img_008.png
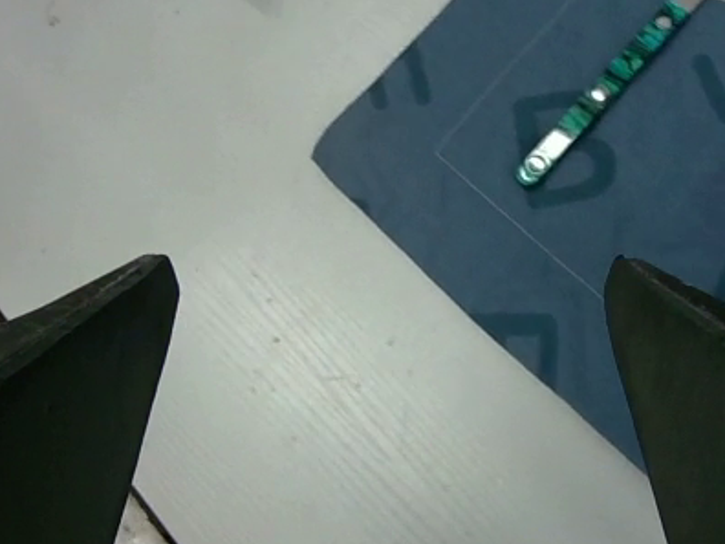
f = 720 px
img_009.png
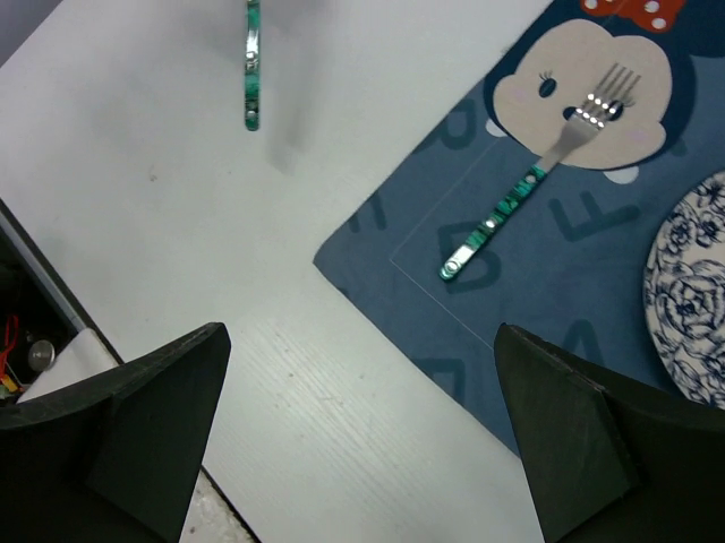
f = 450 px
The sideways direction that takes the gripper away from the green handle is left.
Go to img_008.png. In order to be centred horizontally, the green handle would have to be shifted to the left.
